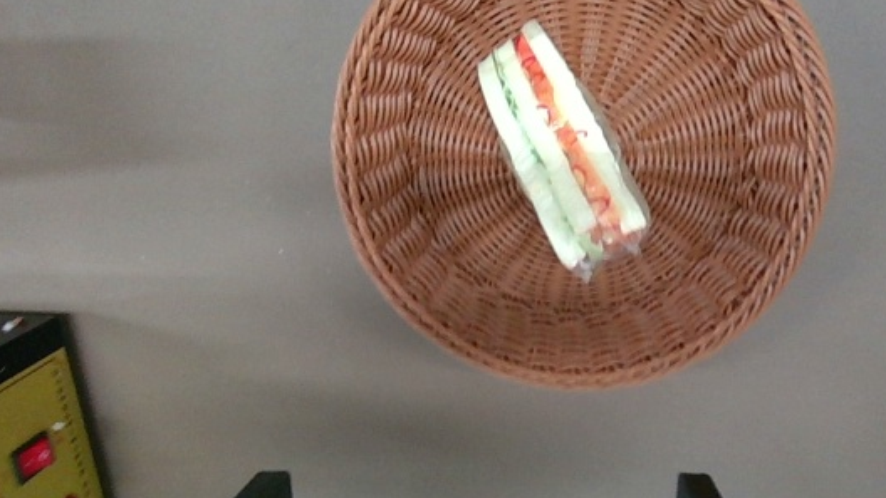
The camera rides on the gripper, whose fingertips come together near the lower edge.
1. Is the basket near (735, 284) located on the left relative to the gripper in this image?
no
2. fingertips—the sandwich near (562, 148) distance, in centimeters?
21.3
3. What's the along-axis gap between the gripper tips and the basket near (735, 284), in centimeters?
25.6
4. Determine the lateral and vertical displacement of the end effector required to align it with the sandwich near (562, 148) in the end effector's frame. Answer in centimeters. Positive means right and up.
[2.6, 8.7]
